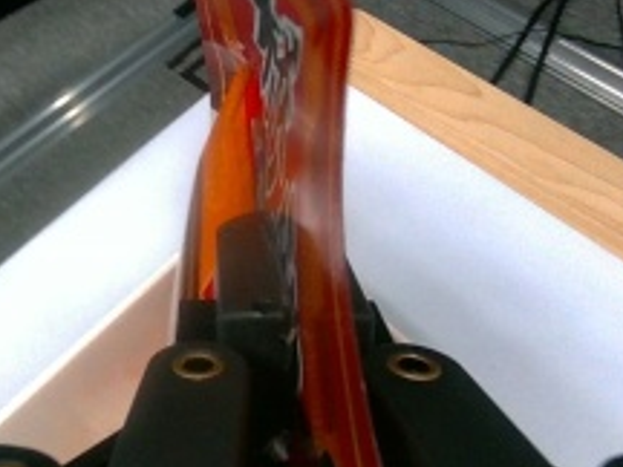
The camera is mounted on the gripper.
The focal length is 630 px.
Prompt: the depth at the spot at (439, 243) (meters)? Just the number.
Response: 0.32

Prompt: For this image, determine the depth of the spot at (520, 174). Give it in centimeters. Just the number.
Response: 37

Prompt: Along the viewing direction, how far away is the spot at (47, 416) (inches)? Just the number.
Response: 8

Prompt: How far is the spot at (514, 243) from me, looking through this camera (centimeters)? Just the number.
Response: 32

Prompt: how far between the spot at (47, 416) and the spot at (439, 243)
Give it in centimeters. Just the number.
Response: 20

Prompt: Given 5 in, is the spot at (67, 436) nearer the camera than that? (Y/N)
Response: N

